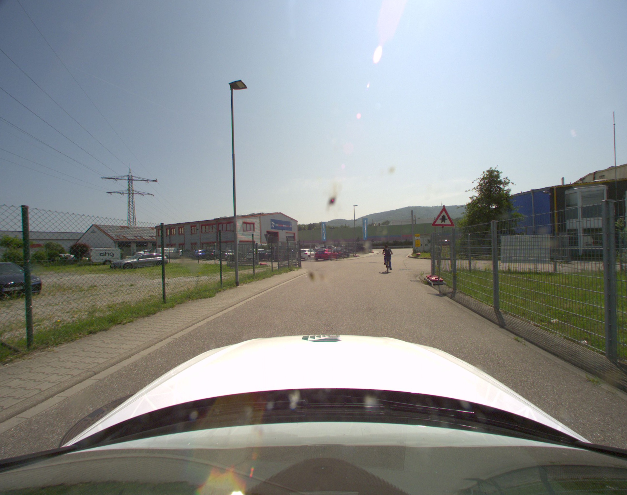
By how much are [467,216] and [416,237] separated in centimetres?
606

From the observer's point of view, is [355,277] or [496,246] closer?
[496,246]

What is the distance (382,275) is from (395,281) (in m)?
1.85

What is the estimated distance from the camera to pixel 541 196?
23.9m

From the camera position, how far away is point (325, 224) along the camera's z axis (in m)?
62.5

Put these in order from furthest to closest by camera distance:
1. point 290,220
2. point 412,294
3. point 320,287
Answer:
1. point 290,220
2. point 320,287
3. point 412,294

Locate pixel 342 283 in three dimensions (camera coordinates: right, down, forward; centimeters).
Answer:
(102, 151, 964)

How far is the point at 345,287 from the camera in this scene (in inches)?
343

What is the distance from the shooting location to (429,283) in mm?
9384

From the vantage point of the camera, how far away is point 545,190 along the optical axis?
21.7m

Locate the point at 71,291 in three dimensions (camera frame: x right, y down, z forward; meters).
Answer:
(-11.61, 2.11, 11.04)

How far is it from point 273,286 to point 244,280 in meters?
1.51

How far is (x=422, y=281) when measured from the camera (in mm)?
9985

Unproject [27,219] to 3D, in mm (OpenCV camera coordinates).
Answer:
(-4266, -388, 3443)

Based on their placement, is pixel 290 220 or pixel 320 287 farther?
pixel 290 220

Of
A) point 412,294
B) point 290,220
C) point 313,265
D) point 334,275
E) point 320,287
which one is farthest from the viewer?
point 290,220

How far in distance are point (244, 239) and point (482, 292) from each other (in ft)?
125

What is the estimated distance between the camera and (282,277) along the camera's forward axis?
11.4m

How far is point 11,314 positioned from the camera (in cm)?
704

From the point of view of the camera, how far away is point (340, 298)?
22.1 feet

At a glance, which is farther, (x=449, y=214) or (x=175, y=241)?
(x=175, y=241)

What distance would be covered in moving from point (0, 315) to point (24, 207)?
704cm

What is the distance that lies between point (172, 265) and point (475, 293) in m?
26.5
